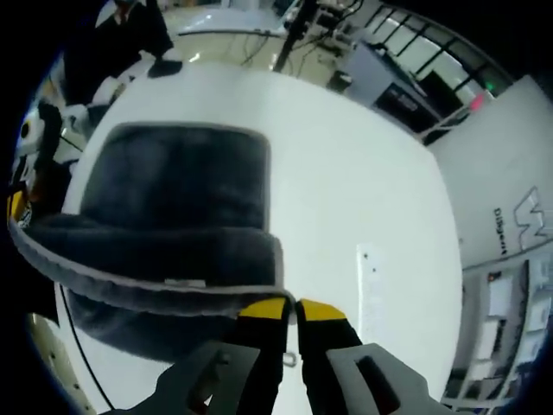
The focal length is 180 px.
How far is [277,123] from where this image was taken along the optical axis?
32.8cm

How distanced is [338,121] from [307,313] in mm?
438

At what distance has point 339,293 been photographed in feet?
0.86

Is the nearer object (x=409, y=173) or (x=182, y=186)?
(x=182, y=186)

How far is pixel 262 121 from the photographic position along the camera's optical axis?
31.6 cm

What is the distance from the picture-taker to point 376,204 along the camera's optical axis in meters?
0.35

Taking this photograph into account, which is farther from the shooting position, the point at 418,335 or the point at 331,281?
the point at 418,335

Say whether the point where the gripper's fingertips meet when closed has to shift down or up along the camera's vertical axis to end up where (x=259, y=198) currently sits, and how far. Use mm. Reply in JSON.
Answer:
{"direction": "up", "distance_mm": 80}

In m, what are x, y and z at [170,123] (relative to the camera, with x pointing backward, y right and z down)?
(-0.246, -0.213, -0.167)

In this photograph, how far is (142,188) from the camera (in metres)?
0.20

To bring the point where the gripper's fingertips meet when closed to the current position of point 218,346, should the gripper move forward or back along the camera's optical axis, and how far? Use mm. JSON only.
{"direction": "back", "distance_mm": 72}

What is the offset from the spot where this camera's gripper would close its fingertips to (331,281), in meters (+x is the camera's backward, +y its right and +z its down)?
(-0.138, 0.054, 0.046)

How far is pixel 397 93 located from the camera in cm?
136.0

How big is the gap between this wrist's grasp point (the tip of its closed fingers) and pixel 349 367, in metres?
0.08

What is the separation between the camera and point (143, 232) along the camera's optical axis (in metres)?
0.18

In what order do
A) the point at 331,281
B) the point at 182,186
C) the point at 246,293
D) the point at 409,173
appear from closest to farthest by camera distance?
the point at 246,293 < the point at 182,186 < the point at 331,281 < the point at 409,173

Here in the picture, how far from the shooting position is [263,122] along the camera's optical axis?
31.7 cm

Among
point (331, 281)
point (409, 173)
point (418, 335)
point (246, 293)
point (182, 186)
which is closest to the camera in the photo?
point (246, 293)

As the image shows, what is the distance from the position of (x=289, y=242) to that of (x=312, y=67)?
2.69 m

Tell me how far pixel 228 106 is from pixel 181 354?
0.42 metres

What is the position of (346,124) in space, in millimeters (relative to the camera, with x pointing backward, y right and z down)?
(-409, 145, -232)

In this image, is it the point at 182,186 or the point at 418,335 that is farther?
the point at 418,335

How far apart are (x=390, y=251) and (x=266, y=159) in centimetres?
30.1

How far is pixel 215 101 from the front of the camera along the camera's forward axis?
0.29 metres

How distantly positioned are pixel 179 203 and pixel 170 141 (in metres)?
0.11

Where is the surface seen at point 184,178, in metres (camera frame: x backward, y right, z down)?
(-0.228, -0.151, -0.054)

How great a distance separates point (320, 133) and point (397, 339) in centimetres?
48.1
